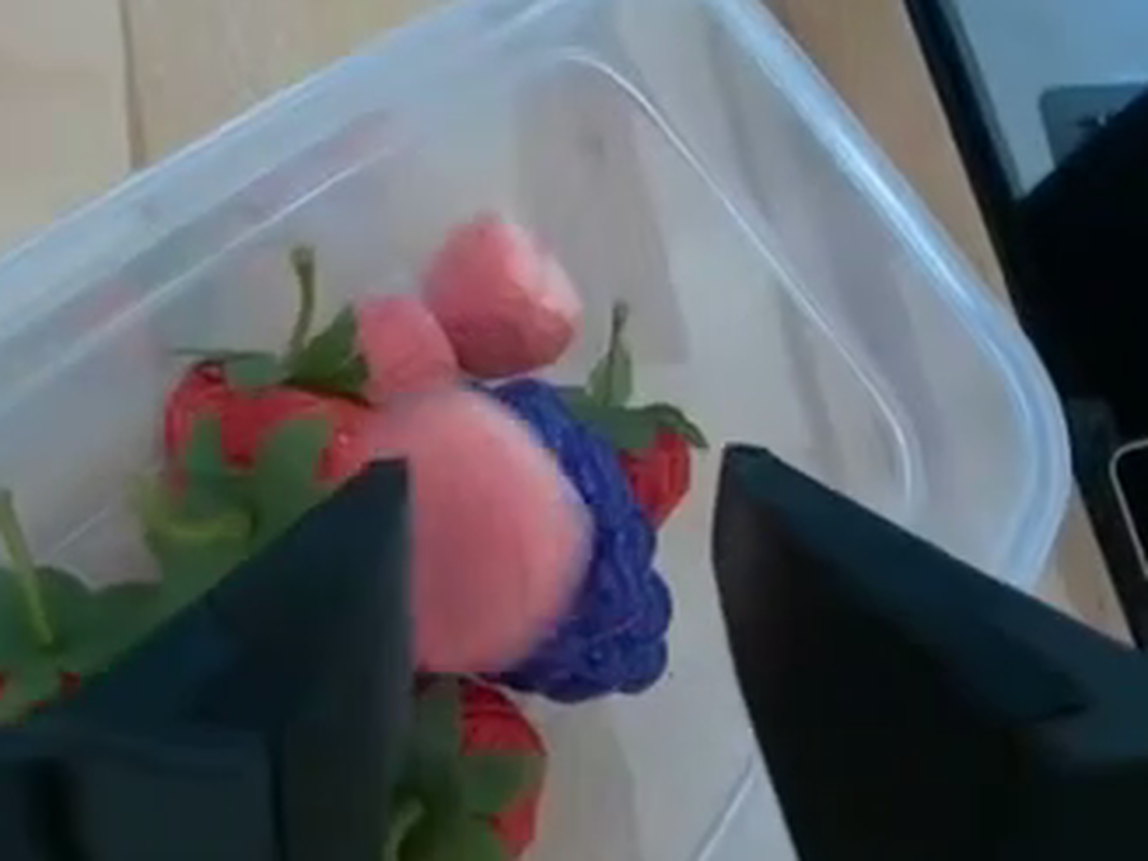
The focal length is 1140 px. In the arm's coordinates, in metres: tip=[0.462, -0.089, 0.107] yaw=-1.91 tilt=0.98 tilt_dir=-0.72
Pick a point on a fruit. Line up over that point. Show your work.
Fruit: pixel (502, 533)
Spot straight below the gripper: (215, 701)
Error right in the picture ≈ 0.022 m
Error up in the picture ≈ 0.015 m
Picture right, in the arm's axes = (cos(yaw), sin(yaw)) = (cos(-1.91), sin(-1.91)) = (-0.333, -0.943)
Picture up, in the arm's axes = (-sin(yaw), cos(yaw)) = (0.943, -0.333)
Move = error right × picture right + error up × picture up = 0.022 × (-0.333, -0.943) + 0.015 × (0.943, -0.333) = (0.007, -0.026) m
Goal = tip + move = (0.462, -0.089) + (0.007, -0.026) = (0.469, -0.115) m
Length of the move = √(0.007² + (-0.026)²) = 0.027 m
Lined up already (within 0.02 m)? 0.027 ≥ 0.02, so no
